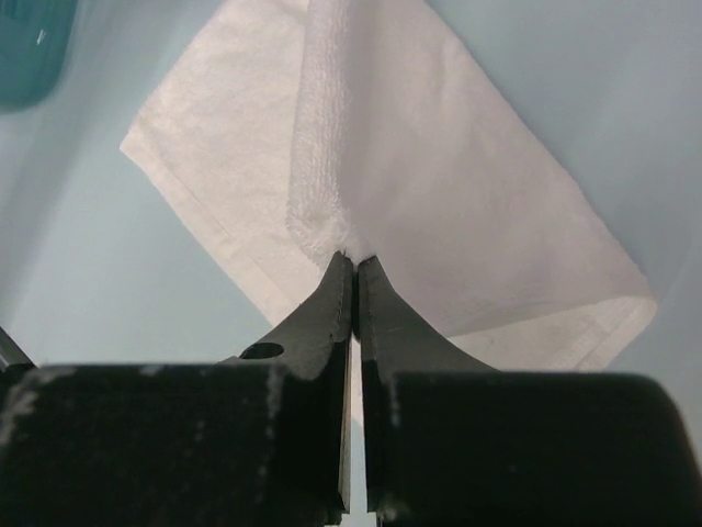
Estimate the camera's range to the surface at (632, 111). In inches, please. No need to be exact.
Its depth is about 10 in.
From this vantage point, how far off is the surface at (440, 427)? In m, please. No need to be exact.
I'd say 0.03 m.
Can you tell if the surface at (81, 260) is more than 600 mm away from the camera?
no
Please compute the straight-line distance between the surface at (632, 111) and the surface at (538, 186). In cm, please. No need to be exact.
Somewhere around 7 cm.
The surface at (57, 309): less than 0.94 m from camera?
yes
